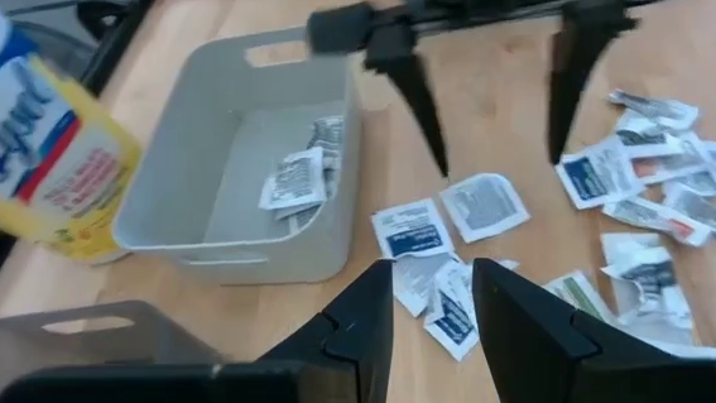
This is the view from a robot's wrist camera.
The estimated width of the white packet at <481, 201> is 0.05 m.
Measured in 3D, the distance from the white packet at <481, 201> to the light grey bin at <243, 110> is 0.24 m.
